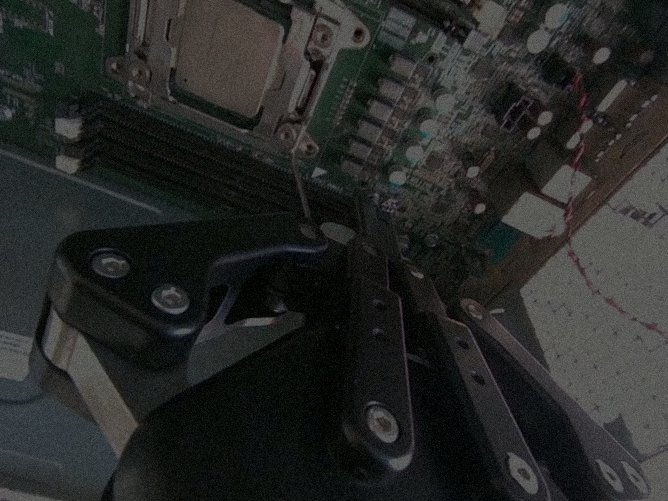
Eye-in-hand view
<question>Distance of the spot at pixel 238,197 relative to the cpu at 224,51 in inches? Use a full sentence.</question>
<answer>The actual distance between the cpu at 224,51 and the spot at pixel 238,197 is close to 3.0 in.</answer>
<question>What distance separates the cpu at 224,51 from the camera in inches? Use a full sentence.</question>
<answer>The cpu at 224,51 sits 6.7 in from the camera.</answer>
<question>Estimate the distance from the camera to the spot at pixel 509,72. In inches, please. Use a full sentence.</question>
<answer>The depth of the spot at pixel 509,72 is 6.8 in.</answer>
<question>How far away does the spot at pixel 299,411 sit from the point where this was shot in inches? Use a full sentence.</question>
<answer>From the viewpoint of this photo, the spot at pixel 299,411 is 2.6 in away.</answer>
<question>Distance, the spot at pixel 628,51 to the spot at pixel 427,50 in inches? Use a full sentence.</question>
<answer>The distance separating the spot at pixel 628,51 and the spot at pixel 427,50 is roughly 3.1 in.</answer>
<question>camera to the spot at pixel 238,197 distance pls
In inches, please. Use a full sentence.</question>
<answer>Along the camera's viewing axis, the spot at pixel 238,197 is 8.8 in out.</answer>
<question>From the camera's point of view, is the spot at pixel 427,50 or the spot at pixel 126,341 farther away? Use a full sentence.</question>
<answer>In terms of distance to the camera, between the spot at pixel 126,341 and the spot at pixel 427,50 the larger belongs to the spot at pixel 427,50.</answer>
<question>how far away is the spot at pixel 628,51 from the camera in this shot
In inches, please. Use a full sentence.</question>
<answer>The estimated depth of the spot at pixel 628,51 from the camera is 6.3 in.</answer>
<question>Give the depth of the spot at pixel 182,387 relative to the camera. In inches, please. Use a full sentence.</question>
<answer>The estimated depth of the spot at pixel 182,387 from the camera is 2.7 in.</answer>
